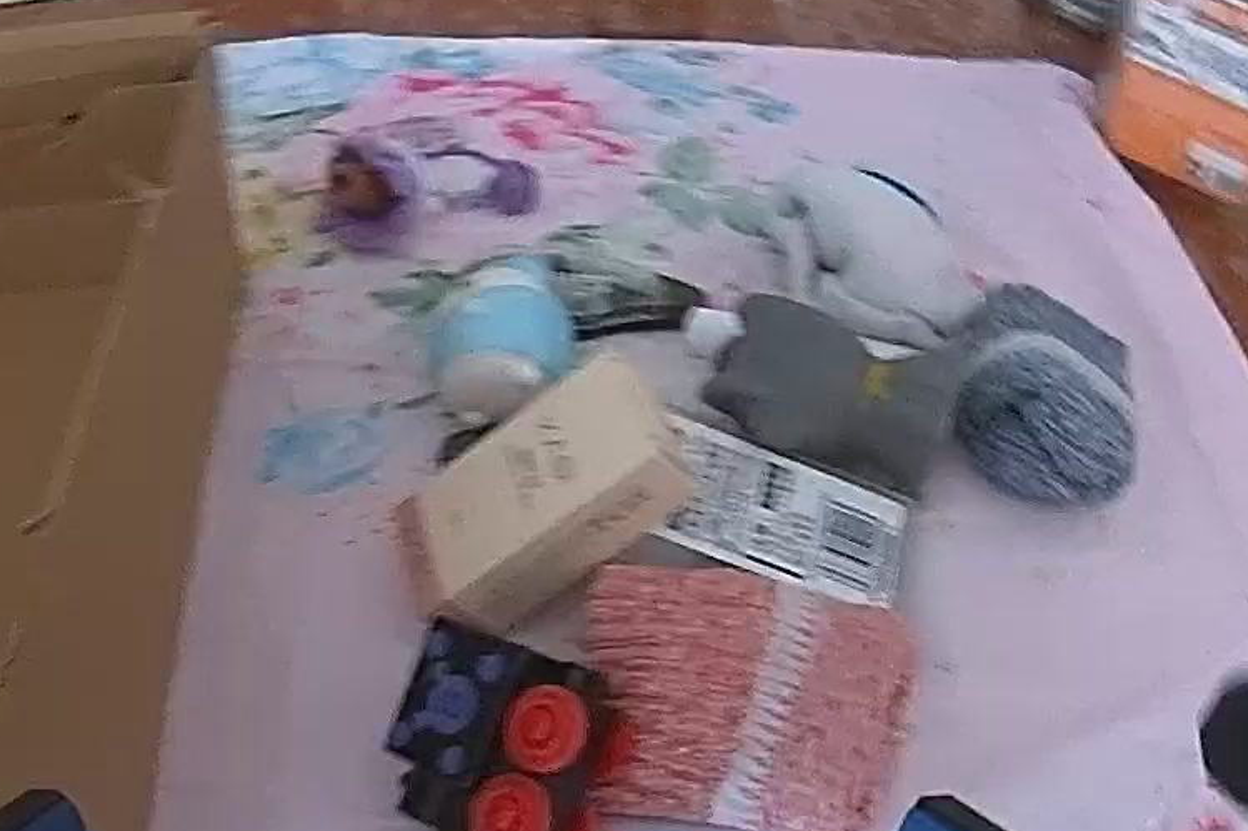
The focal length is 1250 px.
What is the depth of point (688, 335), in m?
0.406
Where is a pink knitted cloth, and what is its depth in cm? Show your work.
Pixel: (760, 695)
Endpoints: (723, 825), (760, 577)
Apparent span = √((760 - 723)² + (825 - 577)²) = 251 px
Actual span ≈ 6.2 cm
Distance = focal length × actual span / apparent span = 1250 × 6.2 / 251 = 30.9 cm
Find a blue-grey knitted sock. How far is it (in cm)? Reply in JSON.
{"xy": [1048, 417], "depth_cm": 33.9}
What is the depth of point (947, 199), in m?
0.476
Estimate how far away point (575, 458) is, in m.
0.309
